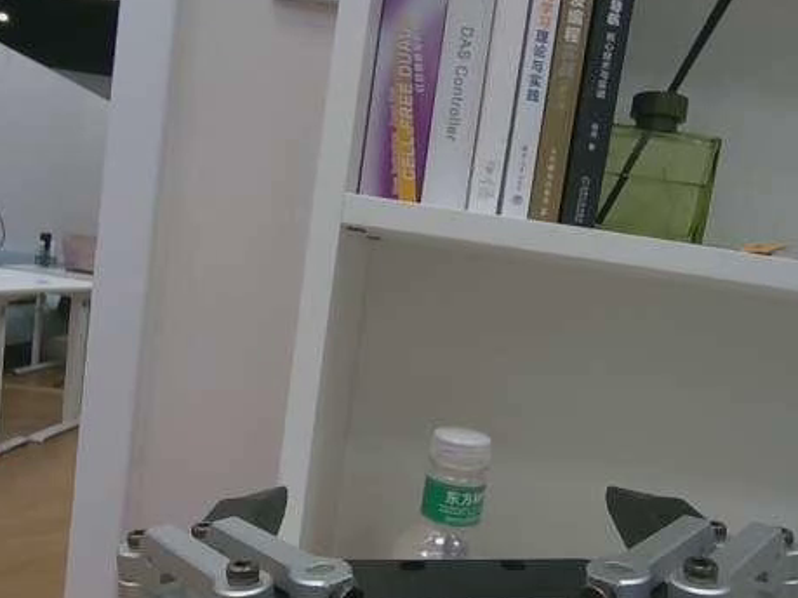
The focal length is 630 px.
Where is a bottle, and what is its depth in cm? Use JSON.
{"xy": [454, 489], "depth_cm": 38.3}
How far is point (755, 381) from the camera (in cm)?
56.5
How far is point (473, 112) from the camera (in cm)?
39.5
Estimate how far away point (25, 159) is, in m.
3.872
